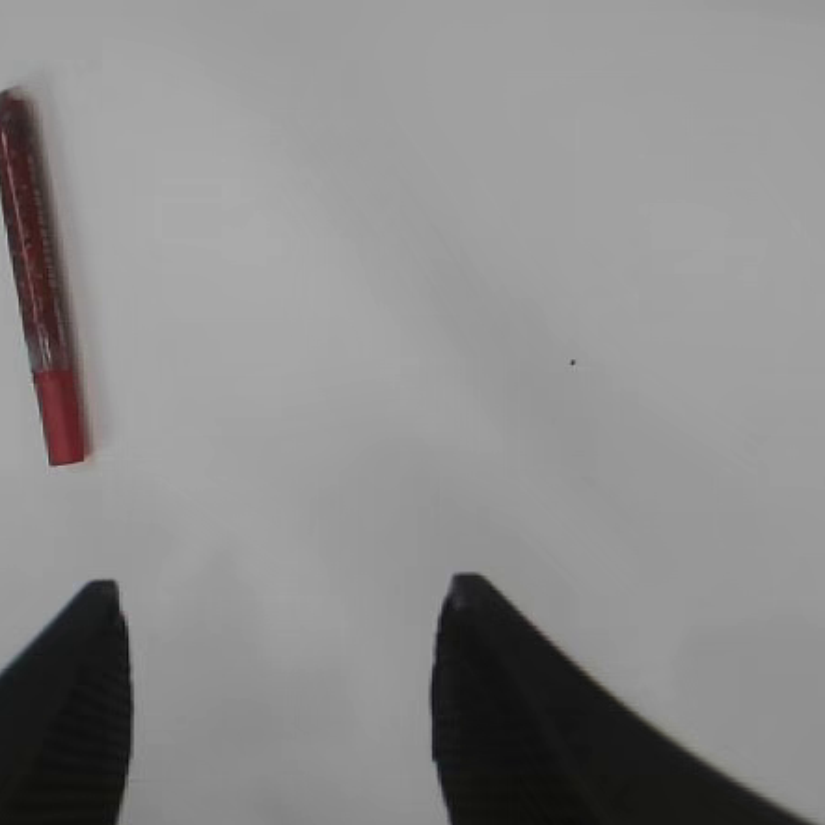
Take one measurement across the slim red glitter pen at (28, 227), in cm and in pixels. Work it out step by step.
Physical span ≈ 12.7 cm
Endpoints: (6, 92), (68, 461)
Span in pixels = √((68 − 6)² + (461 − 92)²) = 374 px
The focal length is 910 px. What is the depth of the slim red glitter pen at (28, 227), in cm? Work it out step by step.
Depth = focal length × physical span / span in pixels = 910 × 12.7 / 374 = 30.9 cm
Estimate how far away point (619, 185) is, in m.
0.284
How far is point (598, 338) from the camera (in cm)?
28.8
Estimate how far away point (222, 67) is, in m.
0.308
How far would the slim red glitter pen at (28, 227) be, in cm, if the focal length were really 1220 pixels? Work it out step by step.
Depth = focal length × physical span / span in pixels = 1220 × 12.7 / 374 = 41.4 cm
